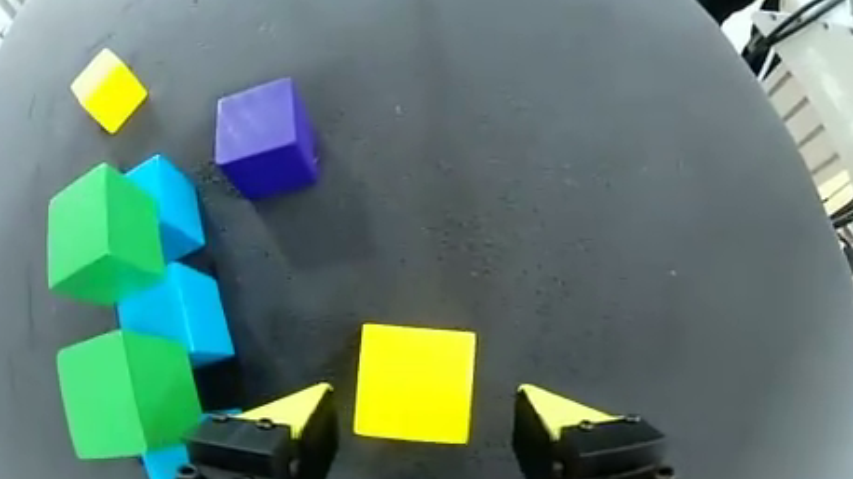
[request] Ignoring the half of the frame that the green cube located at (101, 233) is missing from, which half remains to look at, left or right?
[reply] Left
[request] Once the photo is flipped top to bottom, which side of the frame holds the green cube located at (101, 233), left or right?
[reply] Left
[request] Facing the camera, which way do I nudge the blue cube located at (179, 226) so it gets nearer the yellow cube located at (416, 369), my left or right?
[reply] Left
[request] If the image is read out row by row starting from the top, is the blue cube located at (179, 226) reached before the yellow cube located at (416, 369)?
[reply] Yes
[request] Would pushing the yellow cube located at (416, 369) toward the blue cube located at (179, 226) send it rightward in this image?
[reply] No
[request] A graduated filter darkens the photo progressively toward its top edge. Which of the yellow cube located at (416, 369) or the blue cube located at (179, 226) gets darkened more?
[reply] The blue cube
